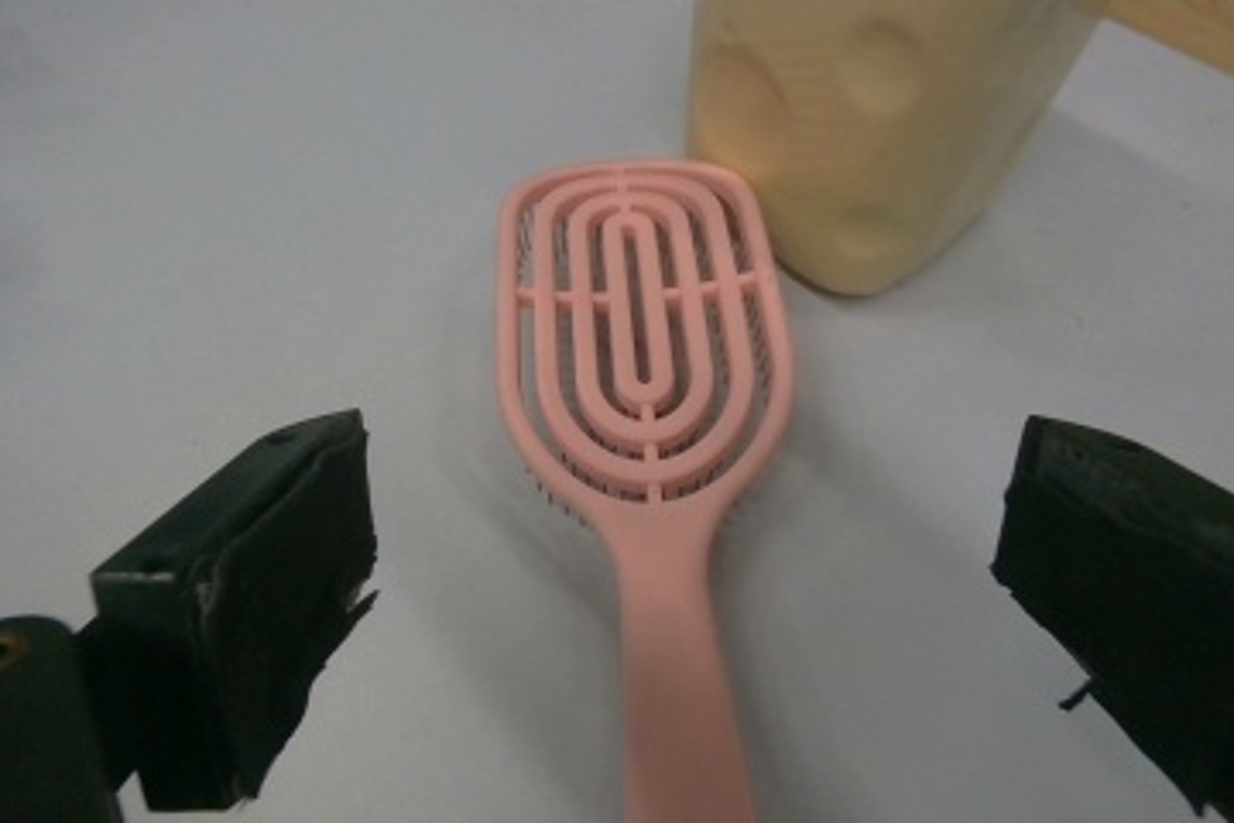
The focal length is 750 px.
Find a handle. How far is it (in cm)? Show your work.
Position in the image: (687, 786)
Edge pixels: (625, 686), (728, 683)
Apparent size = sqrt((728 - 625)^2 + (686 - 683)^2) = 103 px
Actual size ≈ 2.1 cm
Distance = focal length * actual size / apparent size = 750 * 2.1 / 103 = 15.3 cm
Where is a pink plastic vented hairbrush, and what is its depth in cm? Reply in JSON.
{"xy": [642, 320], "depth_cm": 19.5}
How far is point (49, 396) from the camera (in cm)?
22.1
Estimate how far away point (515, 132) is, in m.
0.272
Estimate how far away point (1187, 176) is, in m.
0.255
